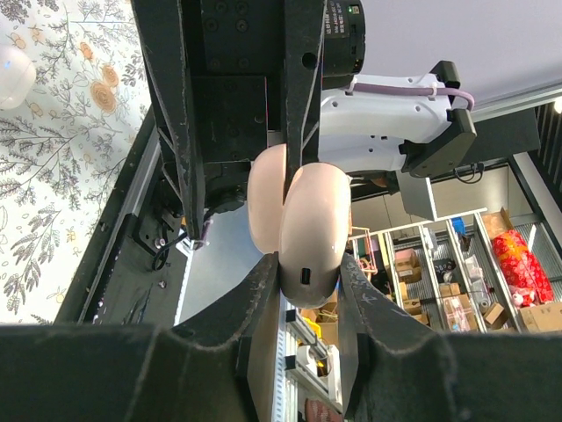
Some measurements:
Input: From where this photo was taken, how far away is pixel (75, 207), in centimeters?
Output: 41.2 centimeters
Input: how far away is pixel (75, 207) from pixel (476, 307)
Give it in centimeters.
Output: 379.7 centimeters
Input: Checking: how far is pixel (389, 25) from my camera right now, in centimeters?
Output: 68.0 centimeters
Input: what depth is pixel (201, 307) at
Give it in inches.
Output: 22.8 inches
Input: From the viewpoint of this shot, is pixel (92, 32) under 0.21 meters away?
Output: No
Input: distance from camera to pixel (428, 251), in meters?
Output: 4.023 meters
